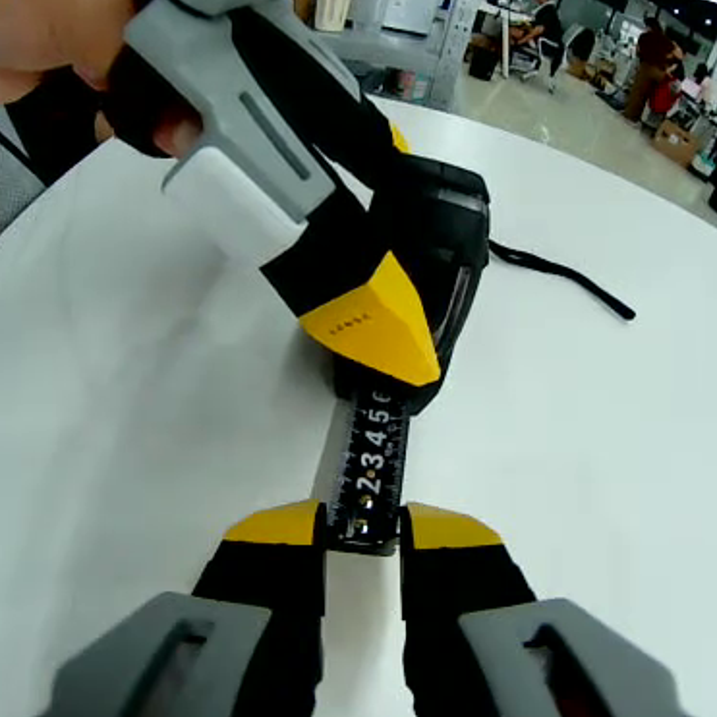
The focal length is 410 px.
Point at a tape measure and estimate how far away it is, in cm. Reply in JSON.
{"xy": [364, 509], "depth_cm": 11.6}
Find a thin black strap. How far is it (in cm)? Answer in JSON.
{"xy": [526, 259], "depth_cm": 25.1}
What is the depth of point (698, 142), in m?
3.02
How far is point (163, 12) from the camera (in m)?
0.07
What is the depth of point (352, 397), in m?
0.16
